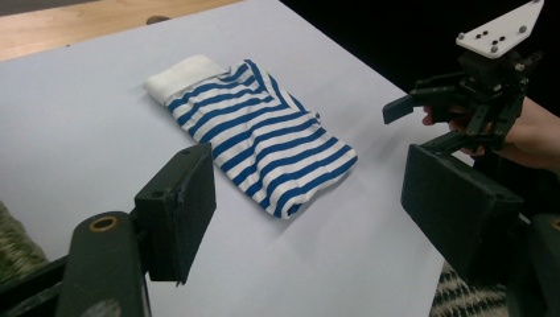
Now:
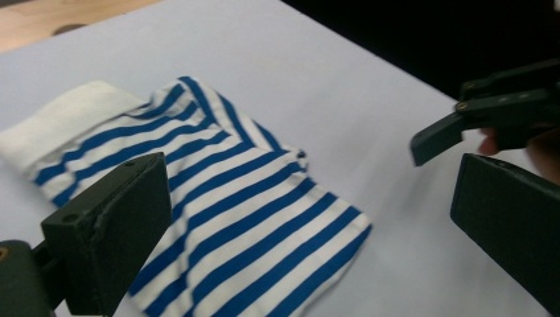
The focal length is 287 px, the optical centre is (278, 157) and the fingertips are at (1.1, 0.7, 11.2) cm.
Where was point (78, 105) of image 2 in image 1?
[193, 67]
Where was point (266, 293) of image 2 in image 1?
[299, 178]
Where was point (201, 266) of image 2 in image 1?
[265, 159]
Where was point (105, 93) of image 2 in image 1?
[206, 62]
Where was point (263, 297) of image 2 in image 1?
[298, 180]
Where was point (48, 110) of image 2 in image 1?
[177, 67]
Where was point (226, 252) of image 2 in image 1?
[277, 155]
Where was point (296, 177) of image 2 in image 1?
[314, 127]
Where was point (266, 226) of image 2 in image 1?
[297, 149]
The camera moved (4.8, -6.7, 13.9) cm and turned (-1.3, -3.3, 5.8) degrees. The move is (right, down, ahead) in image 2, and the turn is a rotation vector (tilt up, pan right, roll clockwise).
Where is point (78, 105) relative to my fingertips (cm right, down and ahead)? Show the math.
Match in image 1: (193, 67)
Lens distortion: small
With the camera's turn undone = (193, 67) rotated by (1.3, 3.3, -5.8) degrees = (201, 69)
Parallax in x = 201 - 78 = 123 px
Pixels from centre = 201 - 278 = -77 px
Depth = (focal length × move right - pixels from centre × move ahead) / parallax = (287 × 4.8 - (-77) × 13.9) / 123 = (1377.6 - (-1070.3)) / 123 = 2447.9 / 123 = 19.9 cm
Right of the camera ≈ -14.0 cm
Down from the camera ≈ -3.7 cm
Offset = (right, down, depth) - fingertips = (-14.0, -3.7, 19.9) - (1.1, 0.7, 11.2) = (-15.1, -4.4, 8.7) cm
Would closing now pinch that exact spot? no
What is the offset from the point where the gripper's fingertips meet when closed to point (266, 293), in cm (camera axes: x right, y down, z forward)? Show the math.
Match in image 1: (299, 178)
Lens distortion: small
With the camera's turn undone = (299, 178) rotated by (1.3, 3.3, -5.8) degrees = (317, 169)
Parallax in y = 169 - 293 = -124 px
Pixels from centre = 169 - 157 = 12 px
Depth = (focal length × move down - pixels from centre × move ahead) / parallax = (287 × (-6.7) - 12 × 13.9) / (-124) = (-1922.9 - 166.8) / (-124) = -2089.7 / (-124) = 16.9 cm
Right of the camera = (x - centre x) × depth / focal length = (266 - 278) × 16.9 / 287 = -0.7 cm
Down from the camera = (y - centre y) × depth / focal length = (293 - 157) × 16.9 / 287 = 8.0 cm
Offset = (right, down, depth) - fingertips = (-0.7, 8.0, 16.9) - (1.1, 0.7, 11.2) = (-1.8, 7.3, 5.7) cm
Would closing now pinch that exact spot? no
